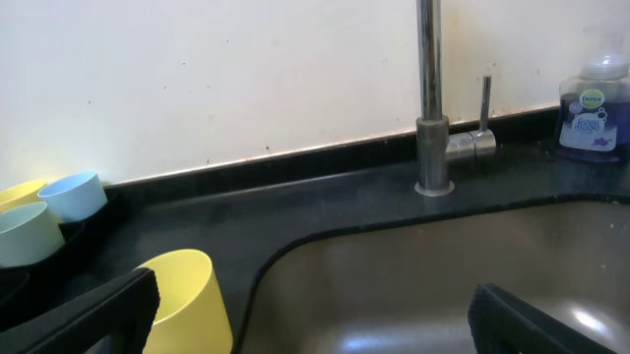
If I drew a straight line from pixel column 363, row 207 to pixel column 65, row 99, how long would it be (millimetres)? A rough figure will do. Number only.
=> 478
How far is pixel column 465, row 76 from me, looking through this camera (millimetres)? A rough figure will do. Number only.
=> 455
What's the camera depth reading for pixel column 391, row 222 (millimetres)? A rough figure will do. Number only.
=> 378
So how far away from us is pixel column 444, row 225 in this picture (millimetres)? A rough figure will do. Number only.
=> 373
